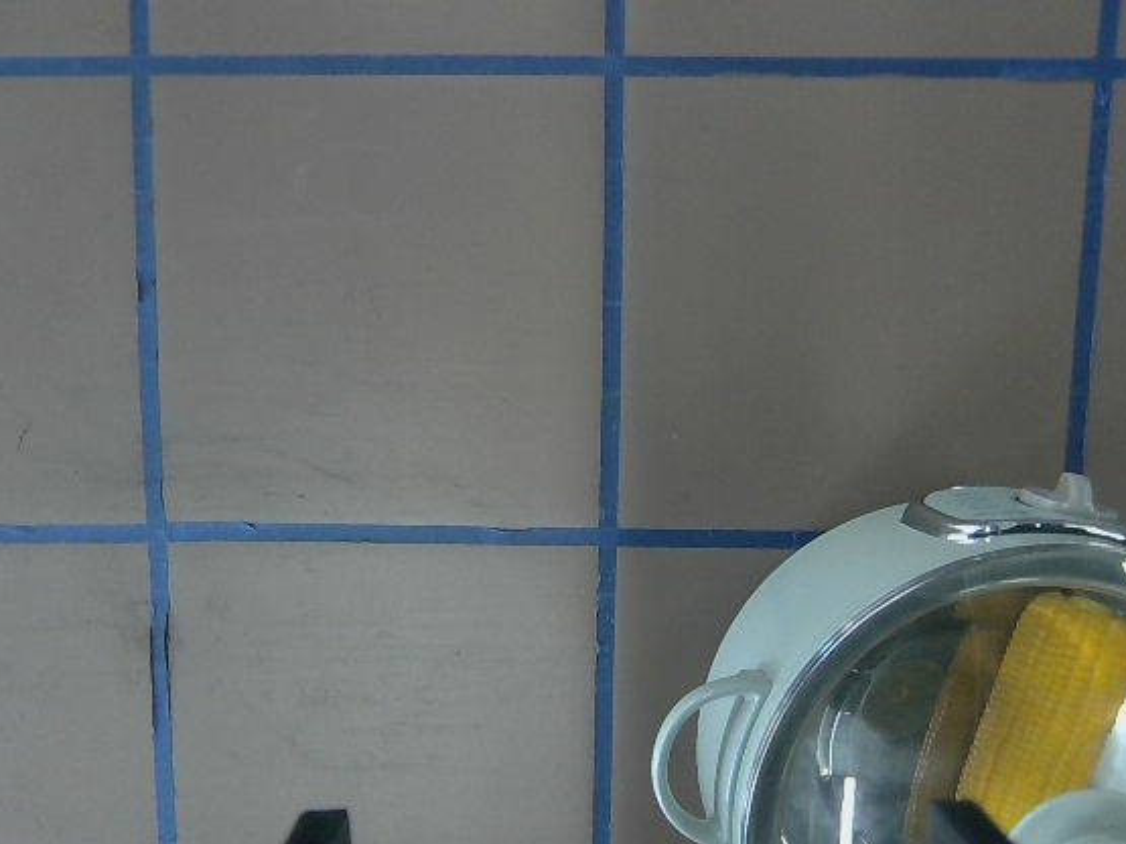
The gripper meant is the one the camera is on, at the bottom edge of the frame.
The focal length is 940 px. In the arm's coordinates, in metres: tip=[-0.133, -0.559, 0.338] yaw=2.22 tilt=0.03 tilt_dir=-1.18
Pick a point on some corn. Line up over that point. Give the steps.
Corn: at (1068, 668)
Where the gripper would land: (601, 537)
Gap right in the picture ≈ 0.199 m
Gap up in the picture ≈ -0.044 m
Picture right, in the arm's axes = (cos(yaw), sin(yaw)) = (cos(2.22), sin(2.22)) = (-0.605, 0.797)
Picture up, in the arm's axes = (-sin(yaw), cos(yaw)) = (-0.797, -0.605)
Move = gap right · picture right + gap up · picture up = 0.199 · (-0.605, 0.797) + (-0.044) · (-0.797, -0.605) = (-0.085, 0.185) m
New position = tip + move = (-0.133, -0.559) + (-0.085, 0.185) = (-0.218, -0.374) m
Distance to move = √((-0.085)² + 0.185²) = 0.204 m
Lined up already (within 0.02 m)? 0.204 ≥ 0.02, so no
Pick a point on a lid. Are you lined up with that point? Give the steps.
Lid: at (1027, 678)
Where the gripper would land: (601, 537)
Gap right in the picture ≈ 0.186 m
Gap up in the picture ≈ -0.051 m
Picture right, in the arm's axes = (cos(yaw), sin(yaw)) = (cos(2.22), sin(2.22)) = (-0.605, 0.797)
Picture up, in the arm's axes = (-sin(yaw), cos(yaw)) = (-0.797, -0.605)
Move = gap right · picture right + gap up · picture up = 0.186 · (-0.605, 0.797) + (-0.051) · (-0.797, -0.605) = (-0.072, 0.179) m
New position = tip + move = (-0.133, -0.559) + (-0.072, 0.179) = (-0.205, -0.380) m
Distance to move = √((-0.072)² + 0.179²) = 0.193 m
Lined up (within 0.02 m)? 0.193 ≥ 0.02, so no
